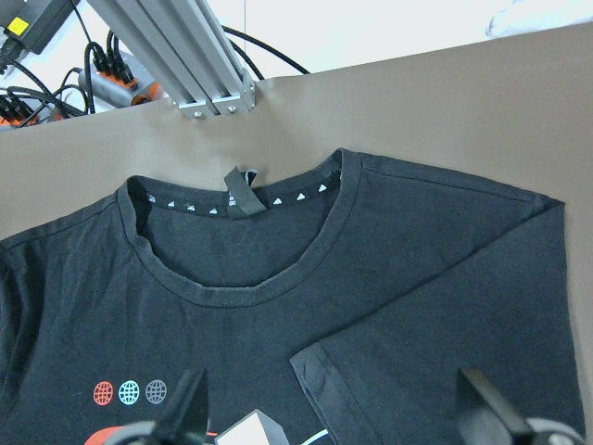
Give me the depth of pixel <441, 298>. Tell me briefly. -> The camera sees pixel <441, 298> at a depth of 0.296 meters.
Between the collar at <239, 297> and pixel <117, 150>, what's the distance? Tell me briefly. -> The collar at <239, 297> and pixel <117, 150> sit about 0.190 meters from each other.
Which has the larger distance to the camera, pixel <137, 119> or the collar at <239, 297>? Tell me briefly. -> Of the pair pixel <137, 119> and the collar at <239, 297>, the one farther out is pixel <137, 119>.
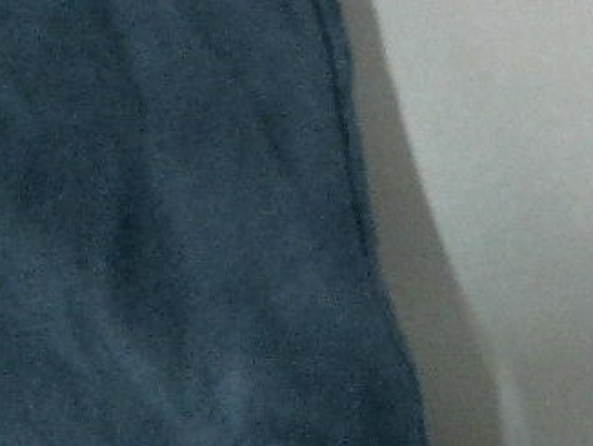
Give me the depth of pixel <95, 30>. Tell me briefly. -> The camera sees pixel <95, 30> at a depth of 0.146 meters.
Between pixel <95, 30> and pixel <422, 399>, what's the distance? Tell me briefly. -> Pixel <95, 30> and pixel <422, 399> sit about 0.086 meters from each other.
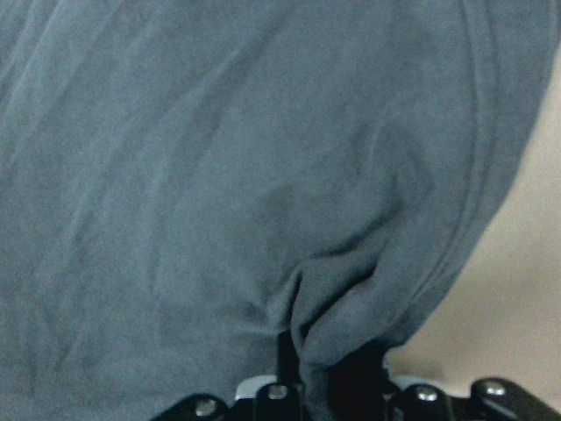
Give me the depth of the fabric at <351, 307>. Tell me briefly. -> The camera sees the fabric at <351, 307> at a depth of 0.132 meters.
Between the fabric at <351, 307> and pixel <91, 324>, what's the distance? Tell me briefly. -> The fabric at <351, 307> and pixel <91, 324> sit about 0.127 meters from each other.
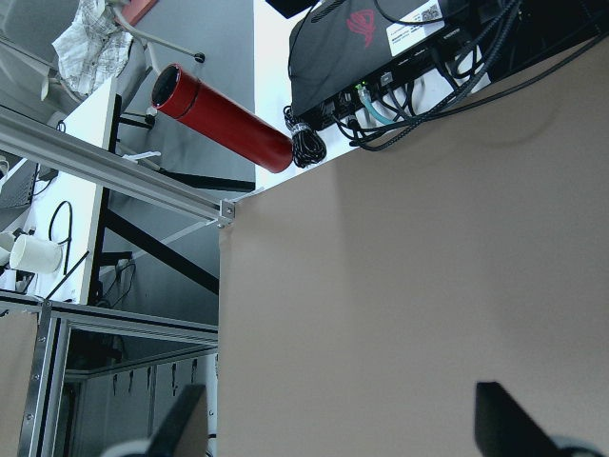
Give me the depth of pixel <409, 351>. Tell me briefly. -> The camera sees pixel <409, 351> at a depth of 0.426 meters.
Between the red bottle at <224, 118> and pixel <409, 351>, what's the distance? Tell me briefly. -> The red bottle at <224, 118> and pixel <409, 351> sit about 0.377 meters from each other.
